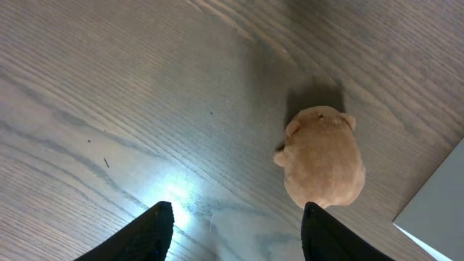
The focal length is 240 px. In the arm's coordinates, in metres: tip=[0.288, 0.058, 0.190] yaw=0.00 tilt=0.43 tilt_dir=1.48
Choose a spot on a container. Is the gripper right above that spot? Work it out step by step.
Container: pixel (438, 211)
Where the gripper would land: (225, 153)
Gap right in the picture ≈ 0.242 m
Gap up in the picture ≈ -0.058 m
Picture right, in the arm's axes = (cos(yaw), sin(yaw)) = (cos(0.00), sin(0.00)) = (1.000, 0.000)
Picture up, in the arm's axes = (-sin(yaw), cos(yaw)) = (0.000, 1.000)
Move = gap right × picture right + gap up × picture up = 0.242 × (1.000, 0.000) + (-0.058) × (0.000, 1.000) = (0.242, -0.058) m
Goal = tip + move = (0.288, 0.058) + (0.242, -0.058) = (0.530, 0.000) m
Distance to move = √(0.242² + (-0.058)²) = 0.249 m
Lined up (within 0.02 m)? 0.249 ≥ 0.02, so no
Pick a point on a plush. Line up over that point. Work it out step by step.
Plush: pixel (322, 155)
Where the gripper would land: (225, 153)
Gap right in the picture ≈ 0.089 m
Gap up in the picture ≈ 0.009 m
Picture right, in the arm's axes = (cos(yaw), sin(yaw)) = (cos(0.00), sin(0.00)) = (1.000, 0.000)
Picture up, in the arm's axes = (-sin(yaw), cos(yaw)) = (0.000, 1.000)
Move = gap right × picture right + gap up × picture up = 0.089 × (1.000, 0.000) + 0.009 × (0.000, 1.000) = (0.089, 0.009) m
Goal = tip + move = (0.288, 0.058) + (0.089, 0.009) = (0.377, 0.067) m
Distance to move = √(0.089² + 0.009²) = 0.089 m
Lined up before the move (within 0.02 m)? 0.089 ≥ 0.02, so no
